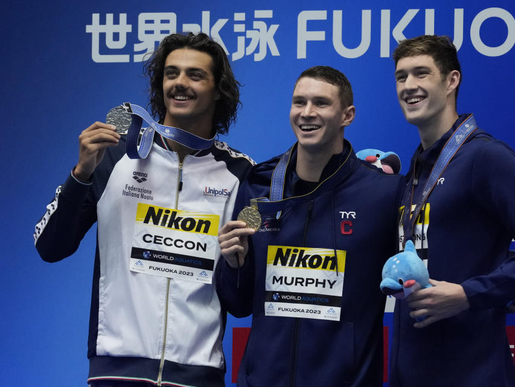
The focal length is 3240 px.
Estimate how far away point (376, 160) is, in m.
8.802
